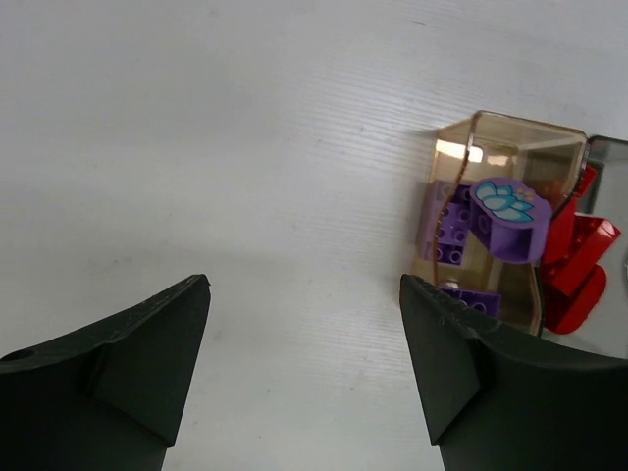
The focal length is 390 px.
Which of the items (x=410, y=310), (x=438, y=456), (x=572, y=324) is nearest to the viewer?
(x=438, y=456)

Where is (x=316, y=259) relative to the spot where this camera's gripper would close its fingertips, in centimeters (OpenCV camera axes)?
(0.6, -0.2, 15.6)

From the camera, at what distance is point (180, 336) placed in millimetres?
119

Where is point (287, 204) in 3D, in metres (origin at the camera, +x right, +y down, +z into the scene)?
(-0.023, -0.028, 0.296)

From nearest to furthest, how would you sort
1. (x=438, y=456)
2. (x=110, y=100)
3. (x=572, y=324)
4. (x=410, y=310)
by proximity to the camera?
(x=438, y=456) < (x=410, y=310) < (x=110, y=100) < (x=572, y=324)

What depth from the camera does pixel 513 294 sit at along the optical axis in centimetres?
32.3

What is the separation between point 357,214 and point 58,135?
226mm

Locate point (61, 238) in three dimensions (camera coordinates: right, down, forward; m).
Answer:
(-0.190, -0.002, 0.283)

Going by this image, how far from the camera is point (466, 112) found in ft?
0.980

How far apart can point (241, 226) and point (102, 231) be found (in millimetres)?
103

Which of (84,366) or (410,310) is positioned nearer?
(84,366)

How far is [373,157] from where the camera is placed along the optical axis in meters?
0.297

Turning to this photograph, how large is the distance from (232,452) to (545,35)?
1.391 ft

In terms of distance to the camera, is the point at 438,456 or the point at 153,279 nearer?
the point at 438,456

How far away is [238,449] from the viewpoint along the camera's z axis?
326 mm

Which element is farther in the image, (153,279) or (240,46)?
(153,279)

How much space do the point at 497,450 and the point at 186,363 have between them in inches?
3.69

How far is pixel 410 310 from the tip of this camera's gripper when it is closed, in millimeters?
43

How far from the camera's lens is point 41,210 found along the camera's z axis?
278mm

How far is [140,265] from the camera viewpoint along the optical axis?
0.958 ft

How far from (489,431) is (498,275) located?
0.276 m

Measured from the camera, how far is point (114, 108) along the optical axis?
272mm

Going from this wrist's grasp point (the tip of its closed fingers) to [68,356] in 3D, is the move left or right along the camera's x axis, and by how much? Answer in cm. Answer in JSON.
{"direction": "left", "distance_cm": 4.1}

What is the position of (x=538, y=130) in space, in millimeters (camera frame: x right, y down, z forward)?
(143, -72, 245)

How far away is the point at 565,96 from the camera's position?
305mm

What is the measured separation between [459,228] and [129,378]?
0.253m

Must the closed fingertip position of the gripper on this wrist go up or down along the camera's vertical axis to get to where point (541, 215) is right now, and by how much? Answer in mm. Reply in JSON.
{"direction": "up", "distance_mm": 32}
